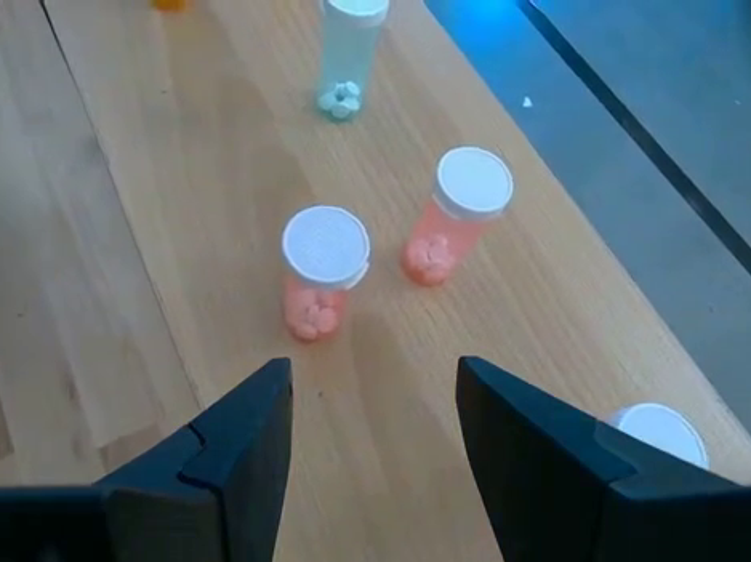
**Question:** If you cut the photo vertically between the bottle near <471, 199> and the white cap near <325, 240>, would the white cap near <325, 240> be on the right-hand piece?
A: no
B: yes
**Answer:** A

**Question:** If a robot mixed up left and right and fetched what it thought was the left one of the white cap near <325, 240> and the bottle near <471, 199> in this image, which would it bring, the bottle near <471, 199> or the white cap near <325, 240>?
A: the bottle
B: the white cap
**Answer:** A

